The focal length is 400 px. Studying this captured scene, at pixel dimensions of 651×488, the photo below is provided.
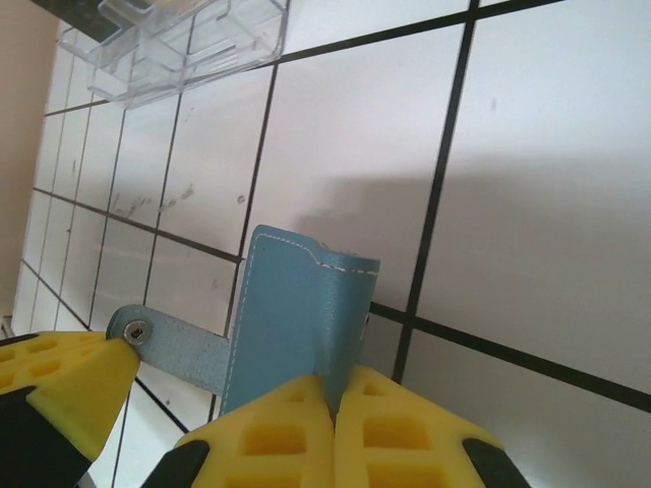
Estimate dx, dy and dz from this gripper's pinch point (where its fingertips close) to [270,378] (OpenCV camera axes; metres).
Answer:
(-0.017, 0.002, 0.019)

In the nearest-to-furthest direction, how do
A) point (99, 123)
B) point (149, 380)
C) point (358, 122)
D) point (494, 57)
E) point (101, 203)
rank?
point (494, 57), point (358, 122), point (149, 380), point (101, 203), point (99, 123)

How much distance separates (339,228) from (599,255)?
86 mm

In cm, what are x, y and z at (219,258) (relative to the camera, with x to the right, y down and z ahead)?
(-5.6, 0.6, 21.3)

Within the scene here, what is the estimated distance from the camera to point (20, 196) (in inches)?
22.12

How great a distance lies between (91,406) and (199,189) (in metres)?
0.13

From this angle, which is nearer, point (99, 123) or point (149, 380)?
point (149, 380)

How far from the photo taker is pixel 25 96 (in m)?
0.55

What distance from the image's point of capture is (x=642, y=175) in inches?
3.68

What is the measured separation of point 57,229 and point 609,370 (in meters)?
0.51

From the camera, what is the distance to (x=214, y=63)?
23.2cm

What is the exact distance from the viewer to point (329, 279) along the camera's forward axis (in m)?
0.08

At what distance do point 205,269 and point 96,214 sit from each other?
0.20m

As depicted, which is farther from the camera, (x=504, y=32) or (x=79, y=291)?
(x=79, y=291)

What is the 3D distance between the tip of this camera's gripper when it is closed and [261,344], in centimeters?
3.2

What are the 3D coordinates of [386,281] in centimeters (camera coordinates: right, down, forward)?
(2.1, 1.1, 14.0)

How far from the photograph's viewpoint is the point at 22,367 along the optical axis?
140 mm

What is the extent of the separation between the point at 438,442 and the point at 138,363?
13.8 cm

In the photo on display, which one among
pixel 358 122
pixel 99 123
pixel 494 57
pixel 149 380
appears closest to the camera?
pixel 494 57

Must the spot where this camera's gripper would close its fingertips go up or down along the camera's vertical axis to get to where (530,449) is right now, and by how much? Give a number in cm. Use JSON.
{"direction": "down", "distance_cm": 1.8}

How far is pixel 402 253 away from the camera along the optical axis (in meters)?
0.14

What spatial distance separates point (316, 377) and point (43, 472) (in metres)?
0.11

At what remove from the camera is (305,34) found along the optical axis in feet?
0.60

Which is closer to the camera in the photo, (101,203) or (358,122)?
(358,122)

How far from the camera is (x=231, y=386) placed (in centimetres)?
12.6

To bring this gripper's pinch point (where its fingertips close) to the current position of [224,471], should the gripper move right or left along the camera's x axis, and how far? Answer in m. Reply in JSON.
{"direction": "left", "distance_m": 0.016}

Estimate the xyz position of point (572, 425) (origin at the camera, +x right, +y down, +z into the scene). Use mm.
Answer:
(61, 44, 98)
